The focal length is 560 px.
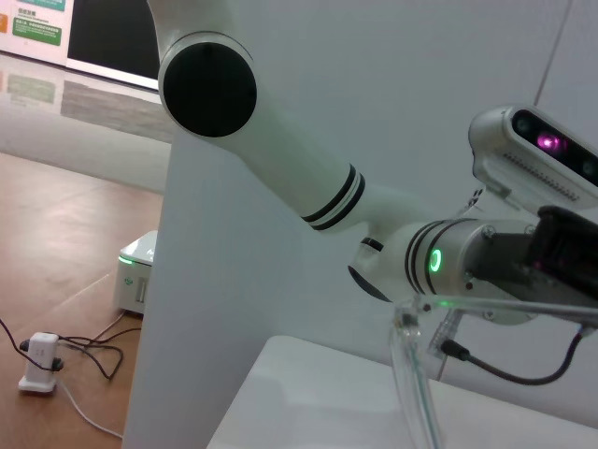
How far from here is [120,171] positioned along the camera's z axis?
324.4 cm

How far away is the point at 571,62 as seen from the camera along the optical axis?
60.2 cm

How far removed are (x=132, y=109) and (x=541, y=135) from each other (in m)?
3.803

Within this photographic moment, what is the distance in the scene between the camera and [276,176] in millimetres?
429

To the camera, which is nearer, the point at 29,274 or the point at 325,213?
the point at 325,213

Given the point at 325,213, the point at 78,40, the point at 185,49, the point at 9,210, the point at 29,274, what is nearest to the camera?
the point at 185,49

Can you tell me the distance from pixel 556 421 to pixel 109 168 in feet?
9.809

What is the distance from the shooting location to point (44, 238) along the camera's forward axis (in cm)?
231.0

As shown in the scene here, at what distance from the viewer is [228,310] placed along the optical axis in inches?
28.17

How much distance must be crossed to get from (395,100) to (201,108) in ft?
1.037

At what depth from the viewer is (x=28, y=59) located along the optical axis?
4082 millimetres

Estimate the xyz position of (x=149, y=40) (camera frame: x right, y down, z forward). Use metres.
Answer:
(-0.984, -1.179, 3.613)

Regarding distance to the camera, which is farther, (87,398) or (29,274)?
(29,274)

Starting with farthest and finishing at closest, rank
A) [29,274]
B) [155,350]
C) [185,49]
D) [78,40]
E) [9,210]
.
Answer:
[78,40] > [9,210] > [29,274] > [155,350] > [185,49]

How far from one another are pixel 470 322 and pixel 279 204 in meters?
0.270

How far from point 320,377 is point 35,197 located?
243.8 centimetres

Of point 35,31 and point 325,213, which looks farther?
point 35,31

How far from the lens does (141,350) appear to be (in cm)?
74.6

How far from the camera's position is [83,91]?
3.955 m

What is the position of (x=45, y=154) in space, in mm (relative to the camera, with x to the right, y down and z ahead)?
(-1487, -412, 3266)

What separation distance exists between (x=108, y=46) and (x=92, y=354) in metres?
2.596

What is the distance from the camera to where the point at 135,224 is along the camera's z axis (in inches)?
105.40

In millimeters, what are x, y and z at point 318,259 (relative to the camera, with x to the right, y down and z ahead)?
(15, 40, 684)
